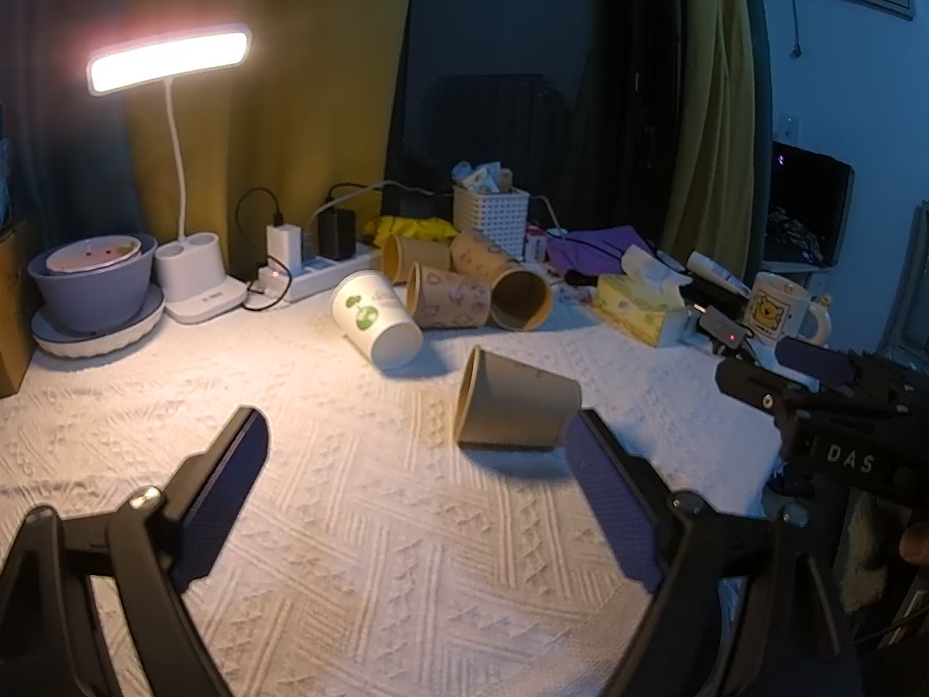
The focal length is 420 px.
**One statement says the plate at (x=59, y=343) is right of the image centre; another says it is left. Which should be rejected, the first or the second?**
the first

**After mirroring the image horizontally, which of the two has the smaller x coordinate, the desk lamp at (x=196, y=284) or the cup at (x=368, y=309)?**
the cup

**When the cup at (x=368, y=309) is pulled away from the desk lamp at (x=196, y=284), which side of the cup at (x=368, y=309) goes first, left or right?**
right

